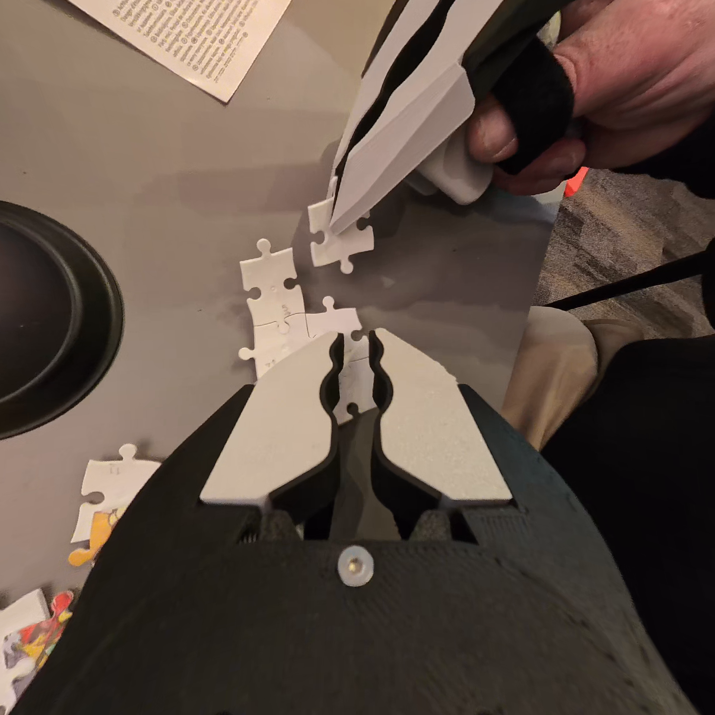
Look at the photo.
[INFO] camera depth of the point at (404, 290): 6.6 inches
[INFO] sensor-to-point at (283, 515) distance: 2.3 inches
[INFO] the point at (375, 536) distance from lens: 5.8 inches
